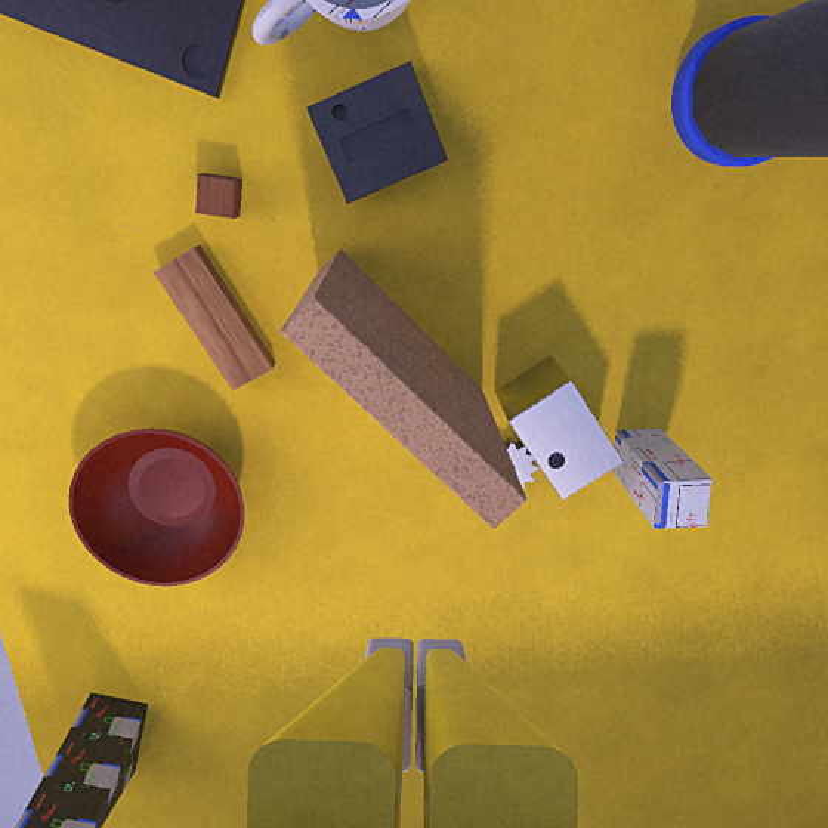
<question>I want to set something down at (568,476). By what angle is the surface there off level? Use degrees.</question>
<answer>Approx. 0 deg.</answer>
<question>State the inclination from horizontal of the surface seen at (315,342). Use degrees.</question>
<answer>Approx. 0 deg.</answer>
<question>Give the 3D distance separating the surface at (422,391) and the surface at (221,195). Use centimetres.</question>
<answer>Approx. 21.6 centimetres.</answer>
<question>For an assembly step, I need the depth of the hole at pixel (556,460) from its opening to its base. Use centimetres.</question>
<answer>Approx. 1.5 centimetres.</answer>
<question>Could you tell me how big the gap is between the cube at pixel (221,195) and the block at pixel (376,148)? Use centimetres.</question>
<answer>Approx. 6.1 centimetres.</answer>
